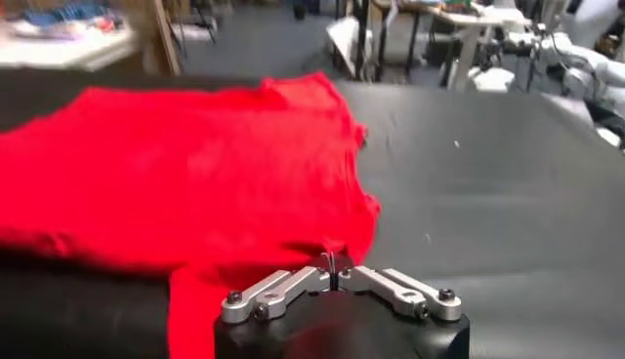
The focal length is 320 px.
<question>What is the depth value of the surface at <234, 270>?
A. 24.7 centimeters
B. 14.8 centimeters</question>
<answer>A.</answer>
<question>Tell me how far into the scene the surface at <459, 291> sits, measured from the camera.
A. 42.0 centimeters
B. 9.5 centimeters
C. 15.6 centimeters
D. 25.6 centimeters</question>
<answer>D.</answer>
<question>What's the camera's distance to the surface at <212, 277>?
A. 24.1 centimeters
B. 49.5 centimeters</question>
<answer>A.</answer>
